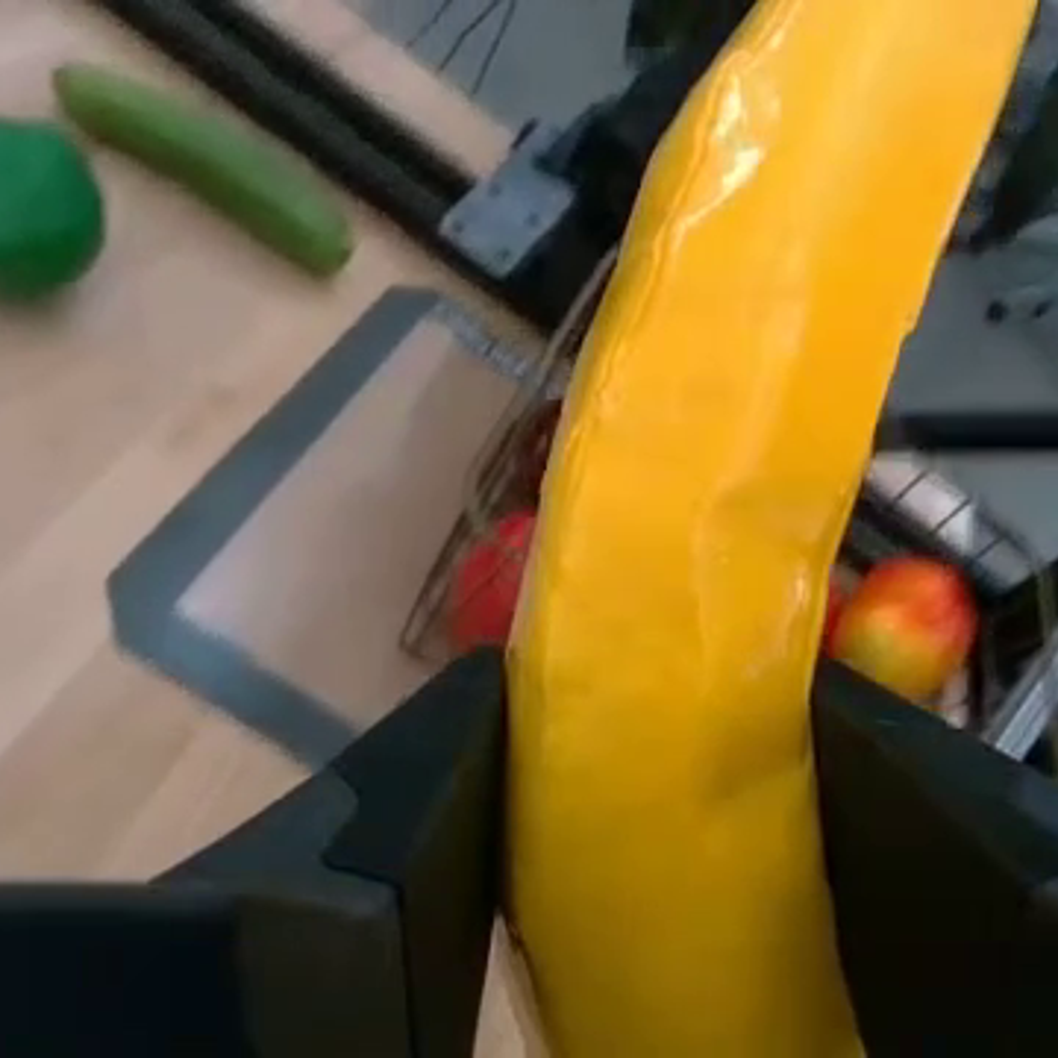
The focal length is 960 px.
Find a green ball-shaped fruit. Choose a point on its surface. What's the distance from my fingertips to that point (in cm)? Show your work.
Where the fingertips would meet: at (642, 704), depth ≈ 11.0 cm
Green ball-shaped fruit: at (13, 195), depth ≈ 37.2 cm
Ahead = object depth - fingertip depth = 37.2 - 11.0 = 26.2 cm
Right of the fingertips ≈ -22.4 cm
Down from the fingertips ≈ -15.4 cm
Distance = sqrt(ahead^2 + right^2 + down^2) = sqrt(26.2^2 + (-22.4)^2 + (-15.4)^2) = 37.8 cm
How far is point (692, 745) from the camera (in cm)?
8.7
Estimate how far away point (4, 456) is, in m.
0.371
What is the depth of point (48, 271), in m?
0.386
